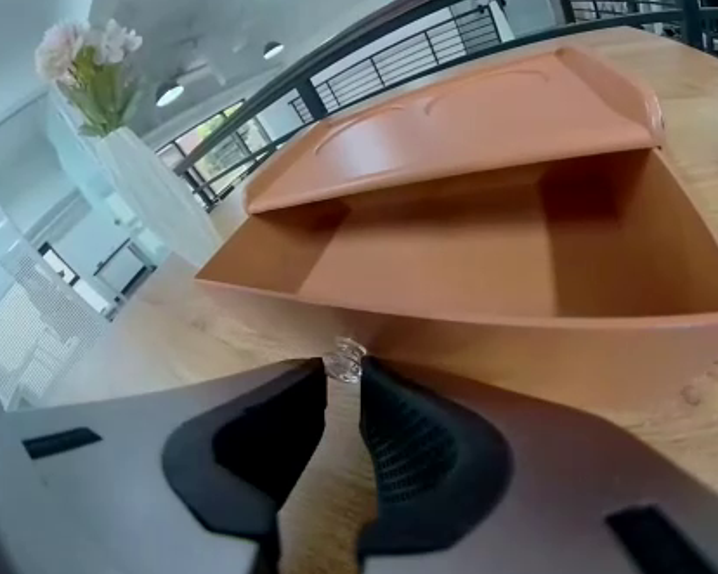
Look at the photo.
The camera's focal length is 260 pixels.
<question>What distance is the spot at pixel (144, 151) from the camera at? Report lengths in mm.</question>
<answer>234 mm</answer>
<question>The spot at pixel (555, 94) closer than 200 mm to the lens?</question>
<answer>yes</answer>
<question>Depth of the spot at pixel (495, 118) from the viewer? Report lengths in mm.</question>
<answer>106 mm</answer>
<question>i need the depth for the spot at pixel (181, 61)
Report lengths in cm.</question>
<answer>325 cm</answer>
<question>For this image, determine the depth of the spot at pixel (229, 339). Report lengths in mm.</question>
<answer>230 mm</answer>
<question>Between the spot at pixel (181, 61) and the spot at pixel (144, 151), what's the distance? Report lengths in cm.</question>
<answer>604 cm</answer>
